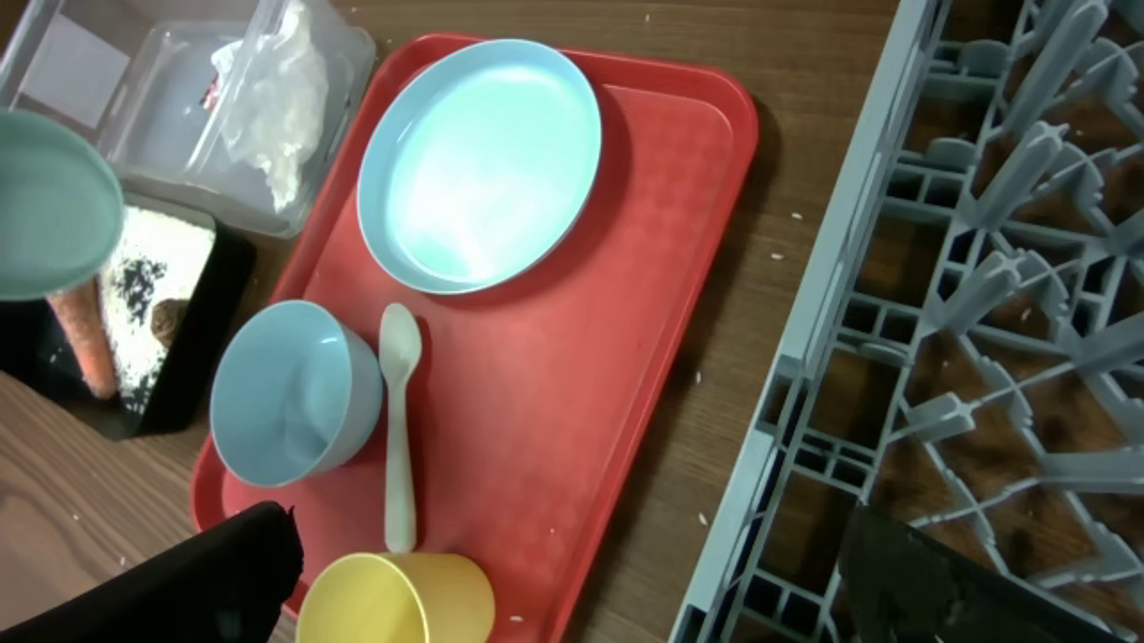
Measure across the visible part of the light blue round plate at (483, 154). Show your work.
Real size ~ 18.6 cm
Opposite edges: (381, 266), (578, 69)
Size in the image = sqrt((578 - 381)**2 + (266 - 69)**2) = 279 px
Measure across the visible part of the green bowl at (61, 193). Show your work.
Real size ~ 8.4 cm
Opposite edges: (61, 125), (61, 290)
Size in the image = 290 - 125 = 165 px
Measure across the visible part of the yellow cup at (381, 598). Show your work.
Real size ~ 9.6 cm
Opposite edges: (306, 598), (492, 598)
Size in the image = 492 - 306 = 186 px
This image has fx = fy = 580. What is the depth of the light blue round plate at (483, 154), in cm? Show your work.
Depth = focal length * real size / size in the image = 580 * 18.6 / 279 = 38.7 cm
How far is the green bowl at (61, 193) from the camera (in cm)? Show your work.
Depth = focal length * real size / size in the image = 580 * 8.4 / 165 = 29.5 cm
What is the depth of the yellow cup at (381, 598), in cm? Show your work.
Depth = focal length * real size / size in the image = 580 * 9.6 / 186 = 29.9 cm
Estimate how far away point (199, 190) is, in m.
0.391
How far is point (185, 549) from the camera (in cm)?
7.3
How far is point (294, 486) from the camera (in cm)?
40.0
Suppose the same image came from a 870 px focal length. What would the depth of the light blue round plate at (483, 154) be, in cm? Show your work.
Depth = focal length * real size / size in the image = 870 * 18.6 / 279 = 58.0 cm
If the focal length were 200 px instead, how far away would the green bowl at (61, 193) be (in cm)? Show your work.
Depth = focal length * real size / size in the image = 200 * 8.4 / 165 = 10.2 cm
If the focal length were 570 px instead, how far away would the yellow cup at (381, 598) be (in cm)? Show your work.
Depth = focal length * real size / size in the image = 570 * 9.6 / 186 = 29.4 cm
